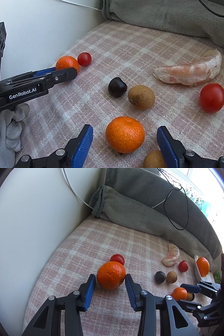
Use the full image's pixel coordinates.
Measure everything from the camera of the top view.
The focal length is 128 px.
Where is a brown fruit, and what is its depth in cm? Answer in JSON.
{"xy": [141, 97], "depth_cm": 13.0}
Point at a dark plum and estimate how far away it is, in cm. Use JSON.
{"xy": [117, 86], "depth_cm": 15.4}
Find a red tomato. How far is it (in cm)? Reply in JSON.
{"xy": [212, 97], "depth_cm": 10.8}
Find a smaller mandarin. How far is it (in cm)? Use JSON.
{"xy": [125, 137], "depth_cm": 10.5}
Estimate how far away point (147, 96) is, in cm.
13.0
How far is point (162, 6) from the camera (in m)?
0.196
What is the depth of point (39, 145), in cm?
14.6
